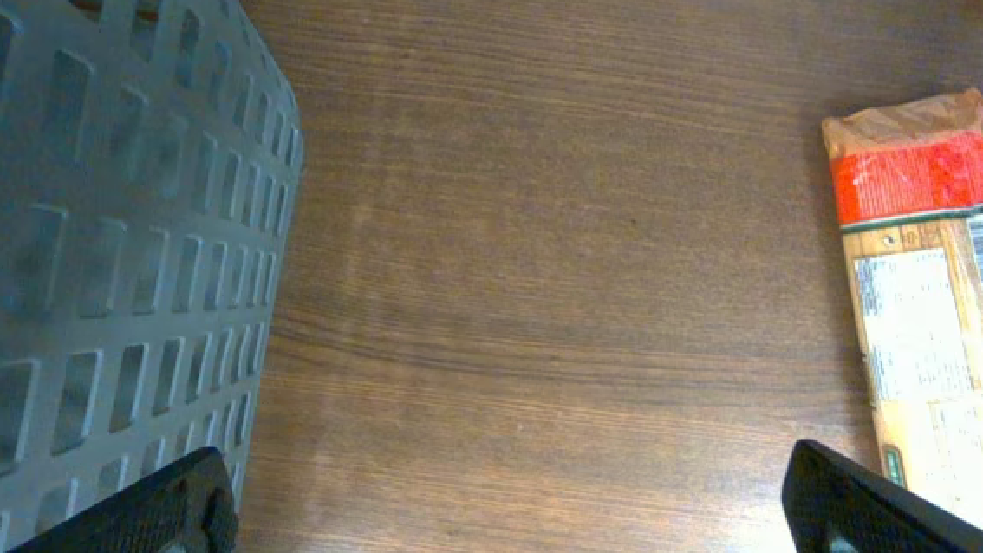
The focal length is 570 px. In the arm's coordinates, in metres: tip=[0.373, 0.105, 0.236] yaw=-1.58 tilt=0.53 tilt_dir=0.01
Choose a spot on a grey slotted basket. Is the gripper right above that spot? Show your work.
Grey slotted basket: pixel (130, 136)
Going straight down, the gripper lands at: (516, 362)
Error right in the picture: about -0.123 m
Error up in the picture: about 0.083 m
Picture right, in the arm's axes = (cos(yaw), sin(yaw)) = (cos(-1.58), sin(-1.58)) = (-0.009, -1.000)
Picture up, in the arm's axes = (-sin(yaw), cos(yaw)) = (1.000, -0.009)
Move = error right * picture right + error up * picture up = -0.123 * (-0.009, -1.000) + 0.083 * (1.000, -0.009) = (0.084, 0.122) m
New position = tip + move = (0.373, 0.105) + (0.084, 0.122) = (0.457, 0.227) m
Length of the move = sqrt(0.084^2 + 0.122^2) = 0.148 m
Lined up (within 0.02 m)? 0.148 >= 0.02, so no
